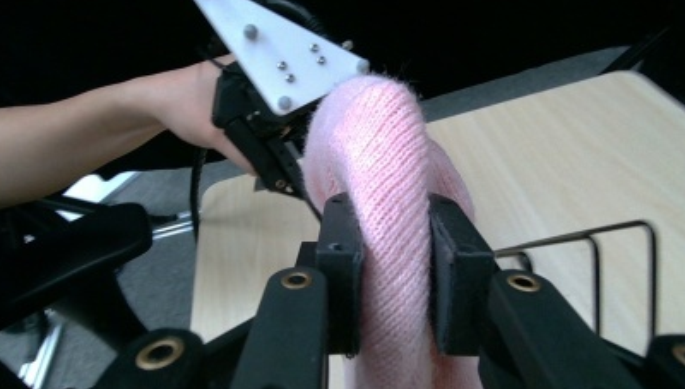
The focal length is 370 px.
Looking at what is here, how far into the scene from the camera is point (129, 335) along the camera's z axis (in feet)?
1.874

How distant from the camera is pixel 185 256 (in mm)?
1301

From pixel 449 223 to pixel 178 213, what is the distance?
4.933 feet

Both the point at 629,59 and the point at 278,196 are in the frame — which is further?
the point at 629,59

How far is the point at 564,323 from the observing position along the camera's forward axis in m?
0.057

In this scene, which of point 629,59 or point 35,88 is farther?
point 629,59

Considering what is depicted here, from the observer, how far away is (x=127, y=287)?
127.6cm

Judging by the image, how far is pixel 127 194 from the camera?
5.205 ft

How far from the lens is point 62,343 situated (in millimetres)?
1229

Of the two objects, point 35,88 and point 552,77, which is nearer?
point 35,88

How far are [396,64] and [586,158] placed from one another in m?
0.846

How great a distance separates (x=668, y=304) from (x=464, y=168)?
0.221m

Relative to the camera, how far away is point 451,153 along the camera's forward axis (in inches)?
17.92

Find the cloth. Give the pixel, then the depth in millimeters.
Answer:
[382,185], 85 millimeters

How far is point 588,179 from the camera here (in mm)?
393

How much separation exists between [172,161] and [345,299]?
4.623 feet

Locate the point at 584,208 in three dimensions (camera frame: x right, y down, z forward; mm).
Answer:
(248, 14, 373)

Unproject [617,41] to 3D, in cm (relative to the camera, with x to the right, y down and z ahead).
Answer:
(94.7, -52.5, 124.9)
